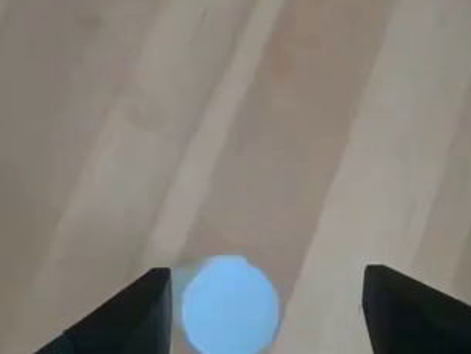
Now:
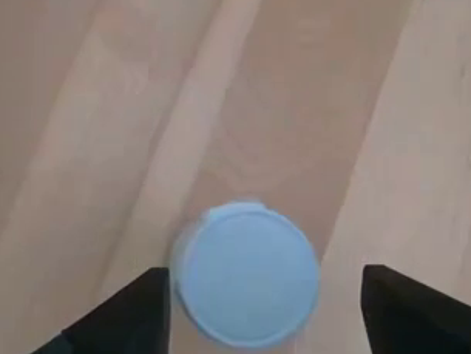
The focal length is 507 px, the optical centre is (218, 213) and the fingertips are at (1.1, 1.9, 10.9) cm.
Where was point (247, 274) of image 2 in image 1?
[236, 305]
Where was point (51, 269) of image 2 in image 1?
[76, 297]
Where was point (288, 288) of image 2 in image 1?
[264, 314]
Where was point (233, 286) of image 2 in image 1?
[226, 315]
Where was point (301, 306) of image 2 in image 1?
[270, 329]
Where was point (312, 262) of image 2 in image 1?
[274, 295]
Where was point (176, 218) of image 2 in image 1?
[178, 256]
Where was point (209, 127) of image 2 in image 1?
[206, 183]
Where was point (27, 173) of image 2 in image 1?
[59, 220]
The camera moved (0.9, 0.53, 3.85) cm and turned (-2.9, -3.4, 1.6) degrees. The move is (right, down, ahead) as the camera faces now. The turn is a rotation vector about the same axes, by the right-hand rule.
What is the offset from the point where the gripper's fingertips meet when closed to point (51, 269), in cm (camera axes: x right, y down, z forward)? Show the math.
Match in image 1: (76, 297)
Lens distortion: small
With the camera's turn undone = (76, 297) rotated by (2.9, 3.4, -1.6) degrees = (111, 273)
Disparity in x = 111 − 51 = 60 px
Pixels from centre = 111 − 218 = -107 px
Depth = (focal length × move right − pixels from centre × move ahead) / disparity = (507 × 0.9 − (-107) × 3.85) / 60 = (456.3 − (-411.95)) / 60 = 868.25 / 60 = 14.5 cm
Right of the camera = (x − centre x) × depth / focal length = (51 − 218) × 14.5 / 507 = -4.8 cm
Down from the camera = (y − centre y) × depth / focal length = (269 − 213) × 14.5 / 507 = 1.6 cm
From the fingertips = (right, down, depth) − fingertips = (-4.8, 1.6, 14.5) − (1.1, 1.9, 10.9) = (-5.9, -0.3, 3.6) cm
Between the fingers? no
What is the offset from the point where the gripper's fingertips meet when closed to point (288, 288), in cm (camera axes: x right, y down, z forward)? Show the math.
Match in image 1: (264, 314)
Lens distortion: small, but the parallax is too slight for a reliable depth
Estimated depth ≈ 9.6 cm
Right of the camera = (x − centre x) × depth / focal length = (288 − 218) × 9.6 / 507 = 1.3 cm
Down from the camera = (y − centre y) × depth / focal length = (288 − 213) × 9.6 / 507 = 1.4 cm
From the fingertips = (right, down, depth) − fingertips = (1.3, 1.4, 9.6) − (1.1, 1.9, 10.9) = (0.2, -0.5, -1.3) cm
Between the fingers? yes
